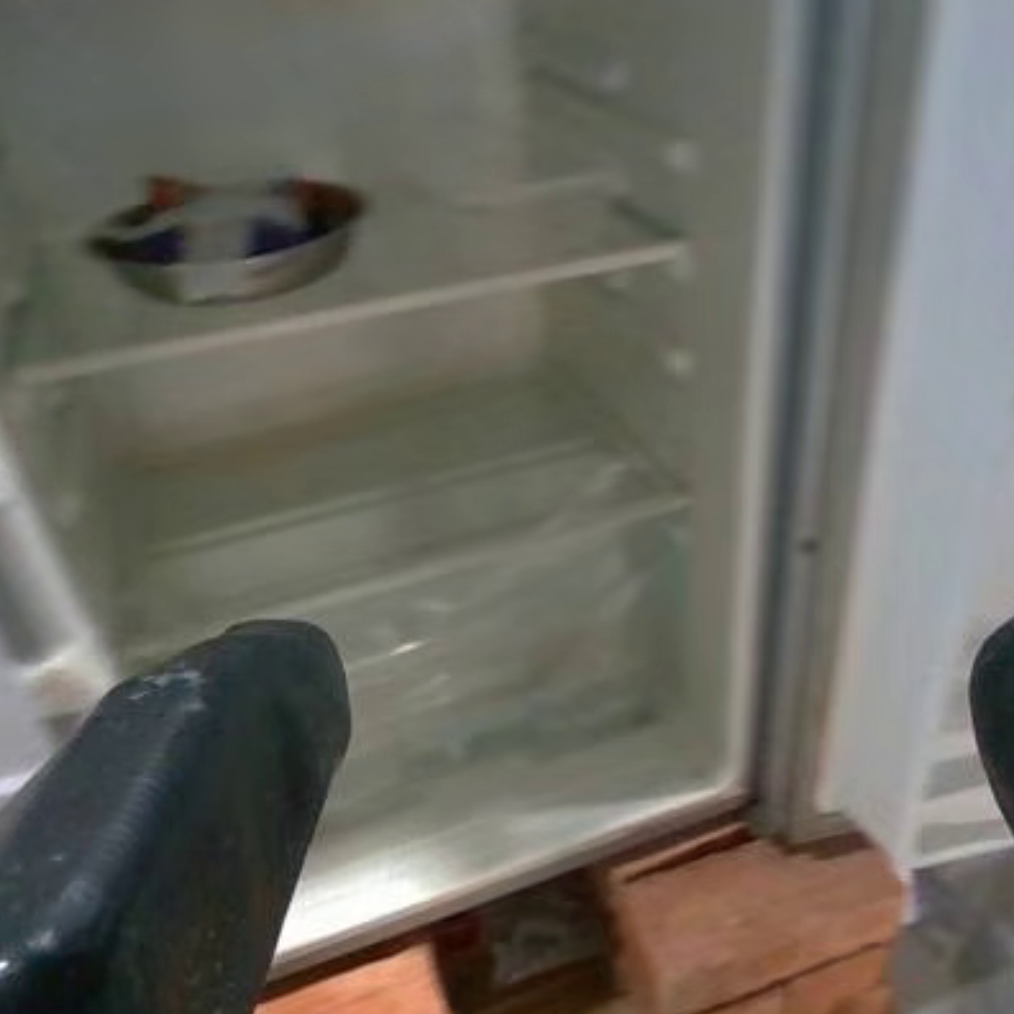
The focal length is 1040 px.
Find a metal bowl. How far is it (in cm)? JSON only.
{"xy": [229, 231], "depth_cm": 59.1}
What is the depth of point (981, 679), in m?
0.104
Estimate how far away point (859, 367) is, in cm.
55.6
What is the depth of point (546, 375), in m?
0.904
